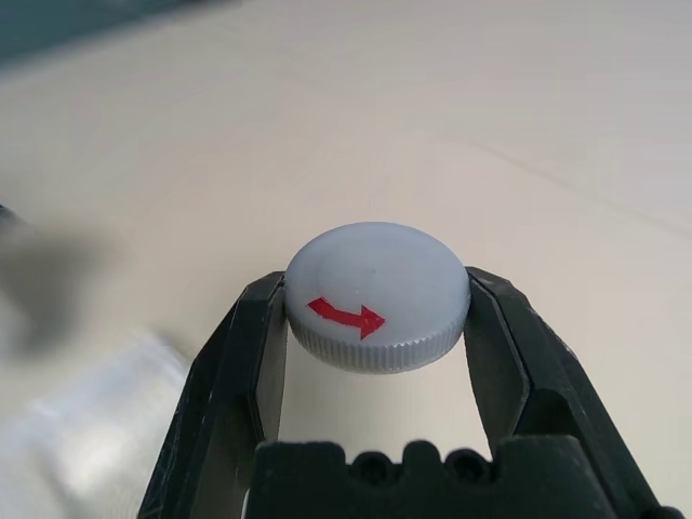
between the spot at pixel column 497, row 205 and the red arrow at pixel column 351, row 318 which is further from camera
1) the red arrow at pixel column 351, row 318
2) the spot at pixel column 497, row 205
2

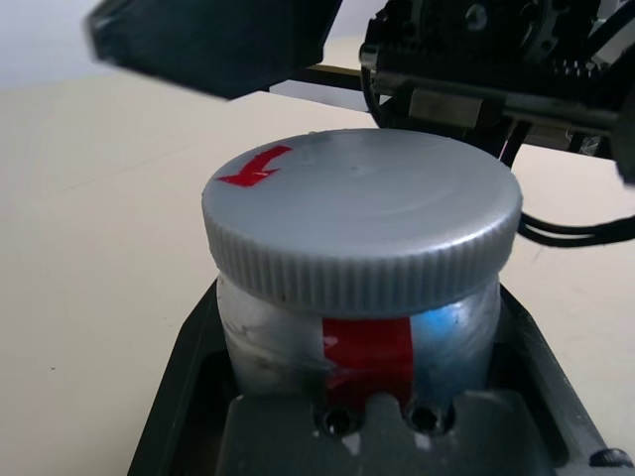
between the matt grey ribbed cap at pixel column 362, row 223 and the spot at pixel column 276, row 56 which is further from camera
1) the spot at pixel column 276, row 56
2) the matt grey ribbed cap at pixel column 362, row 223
1

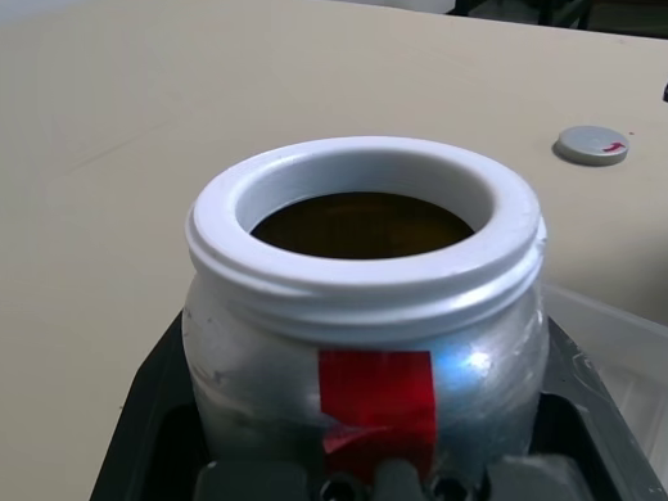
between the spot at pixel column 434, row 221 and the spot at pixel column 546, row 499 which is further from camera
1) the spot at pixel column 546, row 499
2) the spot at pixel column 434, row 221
2

